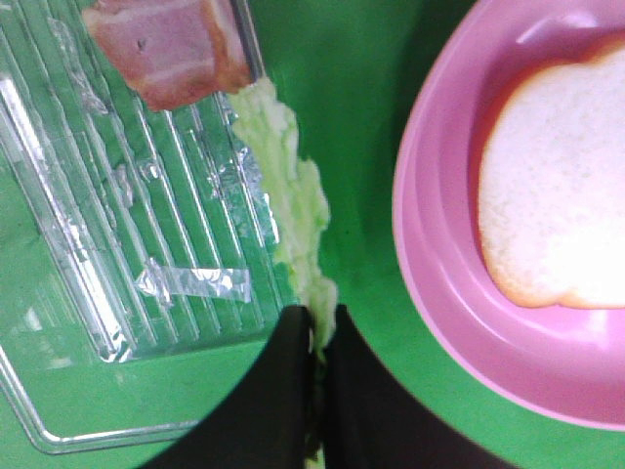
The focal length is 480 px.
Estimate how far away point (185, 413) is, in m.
0.258
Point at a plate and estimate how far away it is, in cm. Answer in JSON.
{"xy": [430, 225], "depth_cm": 19.3}
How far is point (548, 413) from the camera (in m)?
0.205
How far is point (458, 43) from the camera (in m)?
0.148
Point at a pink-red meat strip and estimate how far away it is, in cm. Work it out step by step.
Pixel: (171, 50)
Endpoints: (110, 61), (235, 26)
Size in pixels = sqrt((235 - 110)**2 + (61 - 26)**2) = 130 px
Real size ~ 5.0 cm
Depth = focal length * real size / size in pixels = 480 * 5.0 / 130 = 18.5 cm
